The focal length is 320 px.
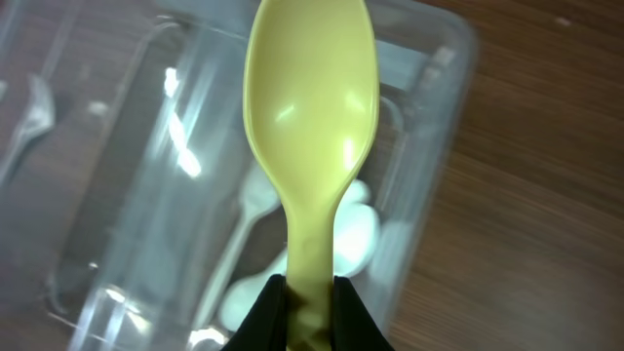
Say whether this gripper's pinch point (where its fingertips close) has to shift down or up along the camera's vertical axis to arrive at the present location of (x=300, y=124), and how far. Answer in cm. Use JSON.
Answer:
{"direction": "up", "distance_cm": 4.8}

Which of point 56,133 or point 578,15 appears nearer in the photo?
point 578,15

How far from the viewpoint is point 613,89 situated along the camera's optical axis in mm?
243

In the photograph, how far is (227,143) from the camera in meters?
0.275

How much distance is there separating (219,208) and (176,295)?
0.083 meters

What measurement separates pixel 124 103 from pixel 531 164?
0.353m

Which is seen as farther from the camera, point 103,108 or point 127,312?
point 103,108

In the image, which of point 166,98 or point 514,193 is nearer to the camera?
point 514,193

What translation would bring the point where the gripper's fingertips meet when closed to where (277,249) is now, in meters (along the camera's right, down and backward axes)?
(-0.026, 0.026, -0.165)

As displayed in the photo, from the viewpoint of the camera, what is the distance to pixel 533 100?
9.81 inches

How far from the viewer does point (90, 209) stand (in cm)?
28.4

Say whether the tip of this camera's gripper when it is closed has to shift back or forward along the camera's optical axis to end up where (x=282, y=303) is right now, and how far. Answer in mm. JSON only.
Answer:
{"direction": "back", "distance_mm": 20}

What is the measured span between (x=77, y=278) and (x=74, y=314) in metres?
0.031

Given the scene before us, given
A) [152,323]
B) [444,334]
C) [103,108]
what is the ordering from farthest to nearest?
[103,108], [152,323], [444,334]

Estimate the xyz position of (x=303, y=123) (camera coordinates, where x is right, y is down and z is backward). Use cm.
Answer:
(-0.1, -1.4, -8.5)

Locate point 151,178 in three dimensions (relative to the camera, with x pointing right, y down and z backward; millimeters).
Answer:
(-140, 4, -280)

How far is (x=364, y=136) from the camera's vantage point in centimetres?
8.5

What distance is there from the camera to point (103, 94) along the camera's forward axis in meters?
0.295

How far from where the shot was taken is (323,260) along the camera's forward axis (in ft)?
0.281

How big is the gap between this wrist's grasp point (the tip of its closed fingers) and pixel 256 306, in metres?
0.026

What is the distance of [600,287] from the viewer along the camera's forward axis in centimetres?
23.0

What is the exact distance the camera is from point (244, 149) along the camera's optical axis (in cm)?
27.2

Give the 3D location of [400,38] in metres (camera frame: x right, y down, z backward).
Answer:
(0.077, -0.115, -0.267)

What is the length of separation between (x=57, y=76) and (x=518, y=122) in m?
0.417

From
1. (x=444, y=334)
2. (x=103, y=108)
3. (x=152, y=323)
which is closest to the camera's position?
(x=444, y=334)

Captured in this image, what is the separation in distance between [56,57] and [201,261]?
24.7cm

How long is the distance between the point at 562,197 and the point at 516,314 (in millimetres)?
96
